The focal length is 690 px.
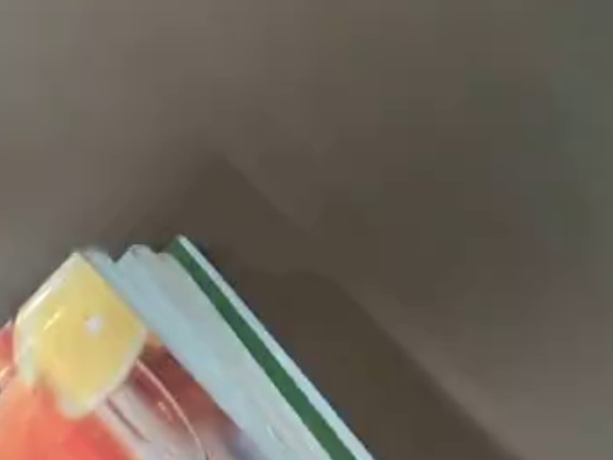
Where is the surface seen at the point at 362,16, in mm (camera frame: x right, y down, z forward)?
(16, -63, 216)

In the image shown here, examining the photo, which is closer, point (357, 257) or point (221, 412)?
point (221, 412)

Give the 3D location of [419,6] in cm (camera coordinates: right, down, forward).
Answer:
(3.2, -6.5, 21.3)

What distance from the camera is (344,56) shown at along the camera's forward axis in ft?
0.71

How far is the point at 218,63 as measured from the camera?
22.2 cm

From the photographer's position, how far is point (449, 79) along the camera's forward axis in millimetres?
209

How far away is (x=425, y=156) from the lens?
0.682ft

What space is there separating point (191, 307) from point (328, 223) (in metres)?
0.05

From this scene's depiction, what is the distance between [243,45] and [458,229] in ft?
0.29

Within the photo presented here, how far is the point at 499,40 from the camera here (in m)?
0.21

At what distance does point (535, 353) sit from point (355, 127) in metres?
0.08

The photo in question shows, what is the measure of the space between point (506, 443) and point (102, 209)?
0.468ft

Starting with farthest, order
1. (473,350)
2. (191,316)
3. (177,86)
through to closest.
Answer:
(177,86) → (473,350) → (191,316)

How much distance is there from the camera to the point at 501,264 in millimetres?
201

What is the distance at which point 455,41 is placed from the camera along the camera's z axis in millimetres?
210

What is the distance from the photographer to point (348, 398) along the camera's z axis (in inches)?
7.99

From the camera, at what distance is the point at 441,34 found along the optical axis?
0.693 ft

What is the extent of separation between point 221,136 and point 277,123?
0.70 inches

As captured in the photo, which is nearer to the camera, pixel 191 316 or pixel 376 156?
pixel 191 316

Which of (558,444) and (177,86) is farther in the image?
(177,86)

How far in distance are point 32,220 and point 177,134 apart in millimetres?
58

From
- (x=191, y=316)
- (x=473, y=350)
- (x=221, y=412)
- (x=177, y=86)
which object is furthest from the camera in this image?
(x=177, y=86)

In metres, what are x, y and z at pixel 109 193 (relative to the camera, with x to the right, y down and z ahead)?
(-0.065, -0.012, 0.223)
